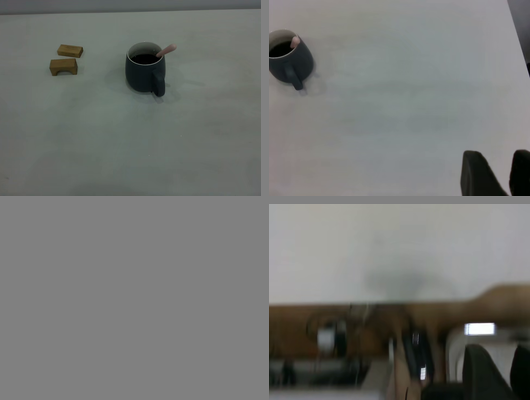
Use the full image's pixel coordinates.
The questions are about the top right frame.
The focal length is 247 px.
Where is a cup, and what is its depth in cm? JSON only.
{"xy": [288, 57], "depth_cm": 48.3}
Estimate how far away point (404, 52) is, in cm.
59.4
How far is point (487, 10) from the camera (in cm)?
66.7
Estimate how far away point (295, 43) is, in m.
0.505
